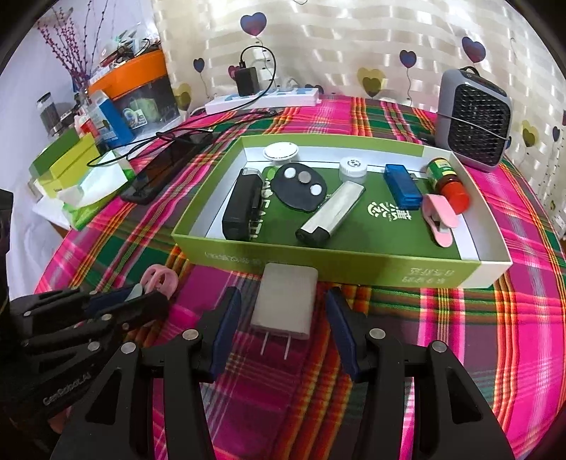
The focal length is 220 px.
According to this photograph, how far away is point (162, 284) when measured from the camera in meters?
0.14

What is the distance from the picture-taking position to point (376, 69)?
1.125ft

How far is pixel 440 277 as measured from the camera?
110mm

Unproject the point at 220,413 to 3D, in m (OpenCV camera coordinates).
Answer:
(-0.035, 0.101, 0.091)

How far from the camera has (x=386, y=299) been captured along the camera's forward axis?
0.12 m

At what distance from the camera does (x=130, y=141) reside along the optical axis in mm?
442

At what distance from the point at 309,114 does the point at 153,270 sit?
13.29 inches

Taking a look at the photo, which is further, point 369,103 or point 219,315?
point 369,103

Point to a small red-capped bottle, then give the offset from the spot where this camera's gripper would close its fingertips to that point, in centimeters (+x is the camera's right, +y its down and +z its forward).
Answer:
(447,180), offset (14.9, -8.8, 2.1)

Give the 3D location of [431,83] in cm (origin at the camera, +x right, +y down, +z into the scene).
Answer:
(34.1, -34.9, 31.1)

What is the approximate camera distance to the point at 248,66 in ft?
1.36

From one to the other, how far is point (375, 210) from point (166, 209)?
0.21 metres

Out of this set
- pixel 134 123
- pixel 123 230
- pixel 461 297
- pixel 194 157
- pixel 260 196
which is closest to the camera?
pixel 461 297

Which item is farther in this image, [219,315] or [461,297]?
[461,297]

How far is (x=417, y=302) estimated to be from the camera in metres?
0.12

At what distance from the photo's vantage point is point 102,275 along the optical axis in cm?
16.5

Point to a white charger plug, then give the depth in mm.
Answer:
(284, 300), 116 mm

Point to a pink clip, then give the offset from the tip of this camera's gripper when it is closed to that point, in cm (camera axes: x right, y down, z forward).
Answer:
(440,216), offset (11.7, -5.2, 0.1)

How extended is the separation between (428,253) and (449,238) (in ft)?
0.08

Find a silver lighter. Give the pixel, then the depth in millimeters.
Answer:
(333, 212), 163 millimeters

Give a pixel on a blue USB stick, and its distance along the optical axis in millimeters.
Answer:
[403, 186], 168 millimeters

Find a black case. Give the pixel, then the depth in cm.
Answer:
[240, 203], 15.6 cm
